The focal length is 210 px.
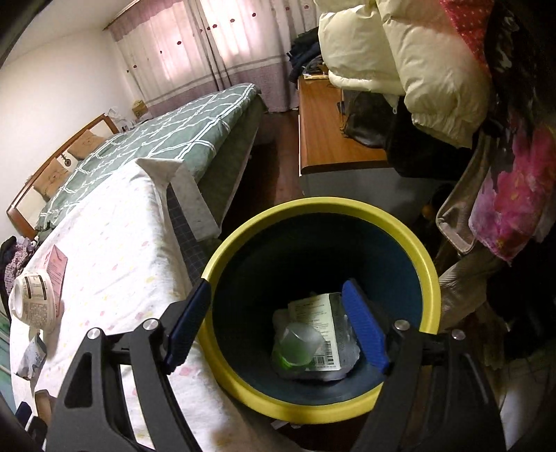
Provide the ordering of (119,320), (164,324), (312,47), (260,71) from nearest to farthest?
(164,324), (119,320), (312,47), (260,71)

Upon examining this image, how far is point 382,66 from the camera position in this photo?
0.566 ft

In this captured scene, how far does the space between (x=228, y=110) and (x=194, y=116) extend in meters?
0.312

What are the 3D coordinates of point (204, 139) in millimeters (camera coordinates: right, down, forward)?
(-326, -401, 890)

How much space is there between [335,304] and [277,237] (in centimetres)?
13.2

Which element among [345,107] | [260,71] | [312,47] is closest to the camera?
[345,107]

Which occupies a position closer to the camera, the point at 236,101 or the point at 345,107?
the point at 345,107

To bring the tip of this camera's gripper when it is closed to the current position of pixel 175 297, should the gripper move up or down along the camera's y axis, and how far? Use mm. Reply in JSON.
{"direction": "down", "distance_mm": 23}

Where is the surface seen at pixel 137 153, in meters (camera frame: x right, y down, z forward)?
(-0.911, -0.488, 1.136)

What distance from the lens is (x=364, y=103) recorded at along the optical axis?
0.458 meters

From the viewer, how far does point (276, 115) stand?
2576 mm

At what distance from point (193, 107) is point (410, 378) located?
2027 millimetres

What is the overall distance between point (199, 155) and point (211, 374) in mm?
852

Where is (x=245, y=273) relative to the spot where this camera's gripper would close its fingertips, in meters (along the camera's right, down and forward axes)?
(-0.039, 0.021, 0.130)

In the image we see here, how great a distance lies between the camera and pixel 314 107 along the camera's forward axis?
0.872m

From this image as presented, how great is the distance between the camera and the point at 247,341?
23.9 centimetres

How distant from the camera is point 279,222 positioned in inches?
10.30

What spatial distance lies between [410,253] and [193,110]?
1.847 meters

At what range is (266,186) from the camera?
158.9 cm

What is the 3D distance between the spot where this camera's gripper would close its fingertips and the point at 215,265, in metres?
0.114

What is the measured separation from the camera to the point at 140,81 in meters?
2.203

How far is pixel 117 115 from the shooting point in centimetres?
221.0

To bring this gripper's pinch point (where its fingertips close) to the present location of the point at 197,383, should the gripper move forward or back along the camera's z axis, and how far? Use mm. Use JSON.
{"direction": "back", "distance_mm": 26}

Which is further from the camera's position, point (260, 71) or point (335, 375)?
point (260, 71)

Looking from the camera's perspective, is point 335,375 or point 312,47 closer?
point 335,375

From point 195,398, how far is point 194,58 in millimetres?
3241

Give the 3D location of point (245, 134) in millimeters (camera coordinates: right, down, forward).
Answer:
(-211, -639, 1376)
